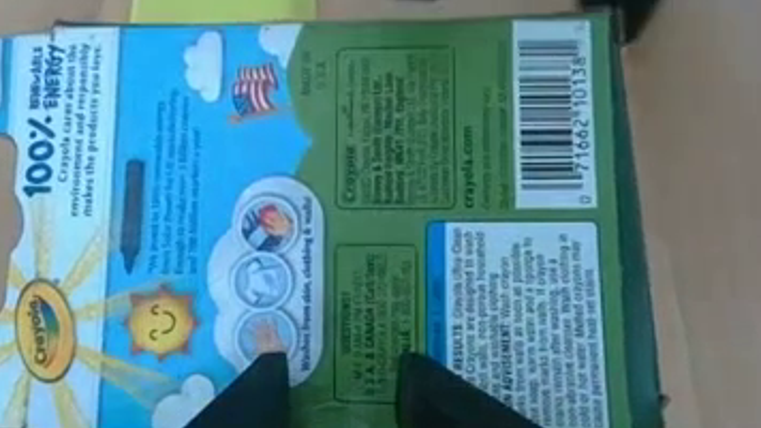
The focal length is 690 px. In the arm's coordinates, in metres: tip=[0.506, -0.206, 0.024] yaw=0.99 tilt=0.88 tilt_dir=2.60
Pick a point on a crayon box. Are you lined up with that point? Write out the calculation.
Crayon box: pixel (300, 227)
Going straight down, the gripper lands at: (347, 388)
Error right in the picture ≈ -0.007 m
Error up in the picture ≈ 0.023 m
Picture right, in the arm's axes = (cos(yaw), sin(yaw)) = (cos(0.99), sin(0.99)) = (0.549, 0.836)
Picture up, in the arm's axes = (-sin(yaw), cos(yaw)) = (-0.836, 0.549)
Move = error right × picture right + error up × picture up = -0.007 × (0.549, 0.836) + 0.023 × (-0.836, 0.549) = (-0.023, 0.007) m
Target = tip + move = (0.506, -0.206) + (-0.023, 0.007) = (0.483, -0.199) m
Length of the move = √((-0.023)² + 0.007²) = 0.024 m
Lined up (within 0.02 m)? 0.024 ≥ 0.02, so no
